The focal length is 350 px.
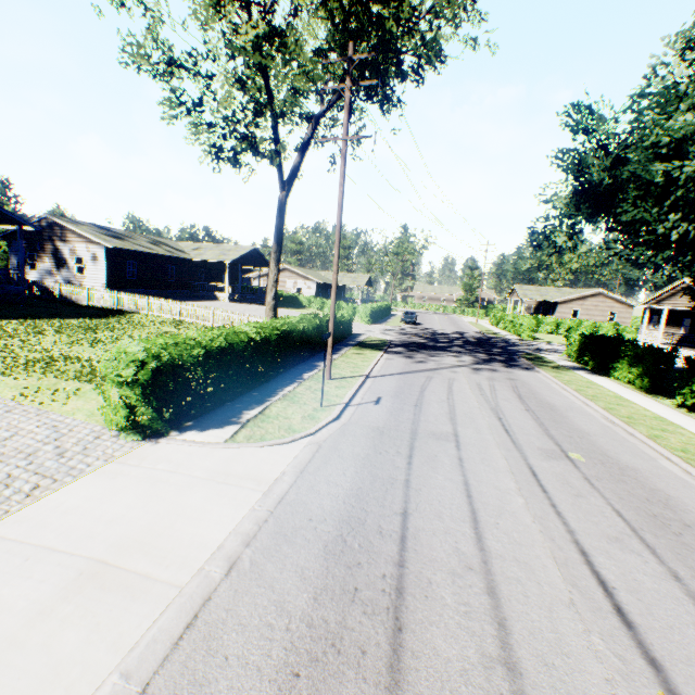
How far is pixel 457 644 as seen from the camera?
12.4 ft

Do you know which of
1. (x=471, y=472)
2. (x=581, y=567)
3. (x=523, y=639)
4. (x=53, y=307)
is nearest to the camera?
(x=523, y=639)

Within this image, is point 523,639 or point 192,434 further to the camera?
point 192,434

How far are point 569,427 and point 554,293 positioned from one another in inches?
2093

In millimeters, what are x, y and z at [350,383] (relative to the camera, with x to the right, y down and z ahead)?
(106, 1420, 13562)

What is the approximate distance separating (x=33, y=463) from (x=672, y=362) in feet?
75.9

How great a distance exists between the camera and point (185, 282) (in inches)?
1500

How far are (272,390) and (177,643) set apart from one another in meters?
8.61

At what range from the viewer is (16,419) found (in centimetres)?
781

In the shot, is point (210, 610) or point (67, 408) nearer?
point (210, 610)

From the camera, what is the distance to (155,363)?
7.64 metres

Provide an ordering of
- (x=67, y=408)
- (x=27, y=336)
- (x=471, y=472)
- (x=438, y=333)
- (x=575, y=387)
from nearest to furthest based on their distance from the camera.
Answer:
(x=471, y=472)
(x=67, y=408)
(x=27, y=336)
(x=575, y=387)
(x=438, y=333)

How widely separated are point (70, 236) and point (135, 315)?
44.6ft

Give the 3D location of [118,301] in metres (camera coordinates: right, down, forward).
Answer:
(-15.80, -3.19, 24.02)

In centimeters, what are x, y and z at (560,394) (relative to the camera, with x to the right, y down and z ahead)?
(916, 203, 1491)

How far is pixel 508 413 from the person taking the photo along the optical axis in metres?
11.8

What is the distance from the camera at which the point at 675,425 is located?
11.6 metres

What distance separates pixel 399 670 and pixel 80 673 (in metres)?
2.99

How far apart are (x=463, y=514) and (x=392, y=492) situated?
128 centimetres

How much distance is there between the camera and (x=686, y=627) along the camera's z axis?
4199 millimetres

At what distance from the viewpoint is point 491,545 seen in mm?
5340

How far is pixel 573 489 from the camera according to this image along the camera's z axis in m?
7.19
